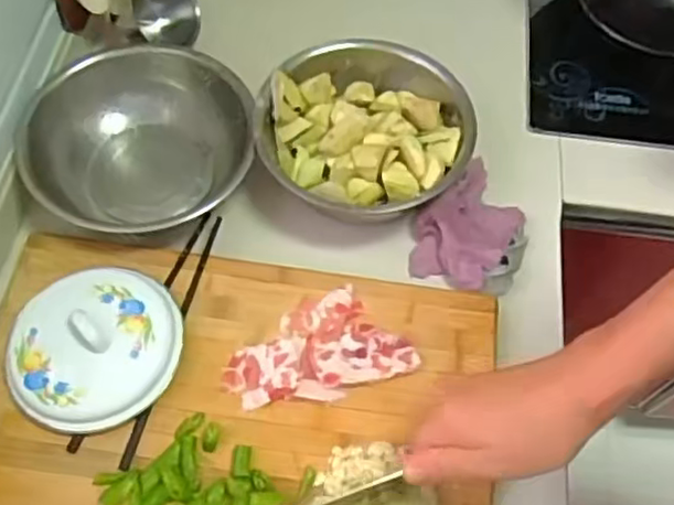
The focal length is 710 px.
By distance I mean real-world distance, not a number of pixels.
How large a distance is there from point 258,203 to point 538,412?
36.9 cm

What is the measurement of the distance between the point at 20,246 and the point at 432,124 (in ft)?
1.409

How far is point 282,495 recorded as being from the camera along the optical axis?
56.8 centimetres

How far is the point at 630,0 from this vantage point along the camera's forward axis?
0.831 m

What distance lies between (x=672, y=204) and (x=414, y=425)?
384mm

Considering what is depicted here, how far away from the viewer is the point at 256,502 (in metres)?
0.563

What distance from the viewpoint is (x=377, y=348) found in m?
0.626

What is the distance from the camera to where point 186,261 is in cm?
67.0

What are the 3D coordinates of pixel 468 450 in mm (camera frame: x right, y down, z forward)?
(87, 131, 467)

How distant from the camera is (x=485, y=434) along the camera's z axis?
45.9 centimetres

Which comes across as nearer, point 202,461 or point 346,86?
point 202,461

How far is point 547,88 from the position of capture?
32.61 inches

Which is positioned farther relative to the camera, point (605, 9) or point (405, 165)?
point (605, 9)

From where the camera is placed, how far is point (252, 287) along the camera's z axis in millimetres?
665

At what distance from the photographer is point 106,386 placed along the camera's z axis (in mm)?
583

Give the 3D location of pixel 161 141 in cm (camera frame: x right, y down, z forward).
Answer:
(-19.1, -12.1, 77.1)

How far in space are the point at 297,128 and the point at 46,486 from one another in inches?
15.57

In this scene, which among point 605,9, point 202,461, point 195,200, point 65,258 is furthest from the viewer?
point 605,9

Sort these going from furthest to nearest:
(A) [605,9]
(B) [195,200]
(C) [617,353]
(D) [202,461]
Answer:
1. (A) [605,9]
2. (B) [195,200]
3. (D) [202,461]
4. (C) [617,353]

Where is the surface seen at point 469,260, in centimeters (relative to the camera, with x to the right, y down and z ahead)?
(12.8, 0.8, 68.4)

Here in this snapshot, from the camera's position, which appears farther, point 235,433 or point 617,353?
point 235,433

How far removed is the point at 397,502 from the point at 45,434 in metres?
0.295

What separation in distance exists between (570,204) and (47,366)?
1.784 ft
